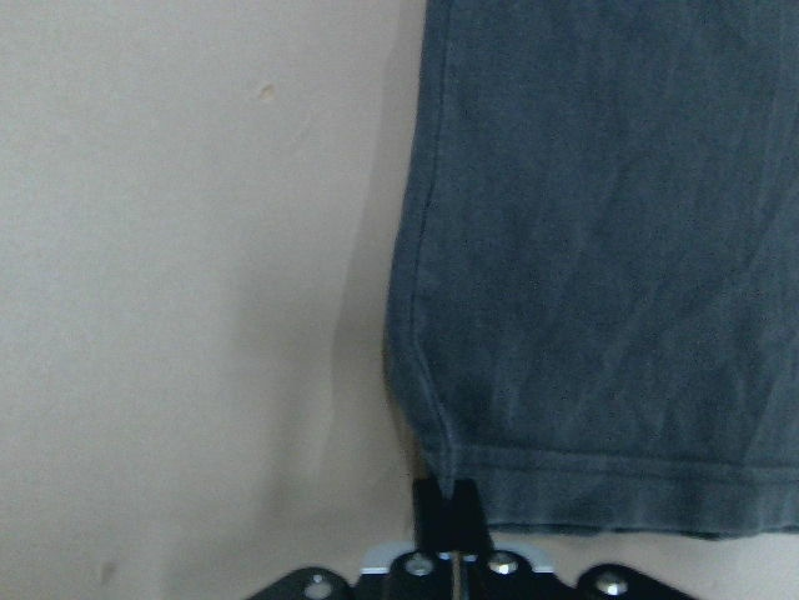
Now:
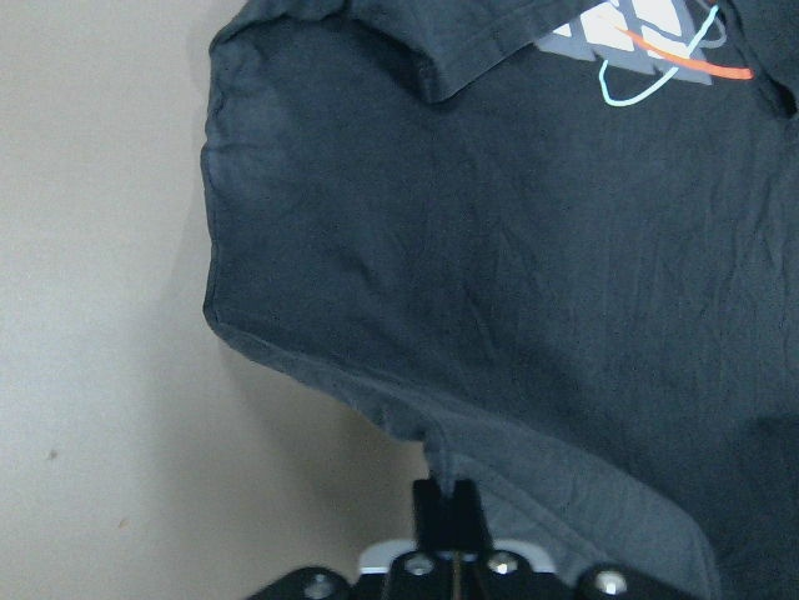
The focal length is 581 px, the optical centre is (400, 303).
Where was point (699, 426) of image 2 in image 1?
out of view
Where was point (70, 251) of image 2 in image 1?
out of view
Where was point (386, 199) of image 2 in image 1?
out of view
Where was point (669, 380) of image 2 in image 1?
out of view
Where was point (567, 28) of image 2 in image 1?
out of view
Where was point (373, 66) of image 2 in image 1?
out of view
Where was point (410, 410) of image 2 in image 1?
moved
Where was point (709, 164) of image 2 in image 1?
out of view
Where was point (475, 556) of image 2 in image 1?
on the gripper
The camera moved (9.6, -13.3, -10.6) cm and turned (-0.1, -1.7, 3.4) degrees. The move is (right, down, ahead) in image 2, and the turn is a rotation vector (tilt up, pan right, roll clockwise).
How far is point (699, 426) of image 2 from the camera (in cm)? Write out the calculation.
Match in image 1: out of view, so can't triangulate
Depth by eye ≈ 36.4 cm
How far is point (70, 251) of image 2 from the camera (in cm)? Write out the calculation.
Match in image 1: out of view, so can't triangulate
Depth by eye ≈ 26.5 cm
